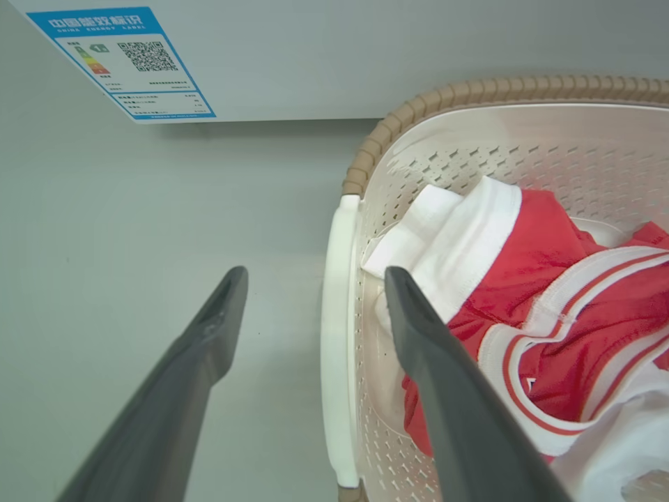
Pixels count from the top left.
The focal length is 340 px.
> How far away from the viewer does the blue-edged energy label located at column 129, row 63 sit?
20.6 cm from the camera.
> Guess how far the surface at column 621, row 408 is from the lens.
About 18.7 cm.
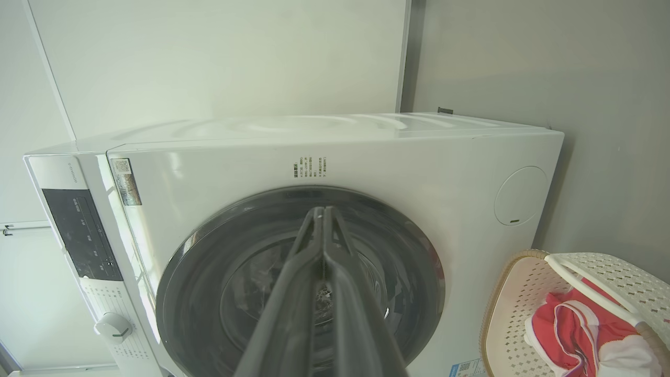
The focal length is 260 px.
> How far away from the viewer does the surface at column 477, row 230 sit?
44.8 cm from the camera.
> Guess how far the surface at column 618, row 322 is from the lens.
About 29.8 cm.
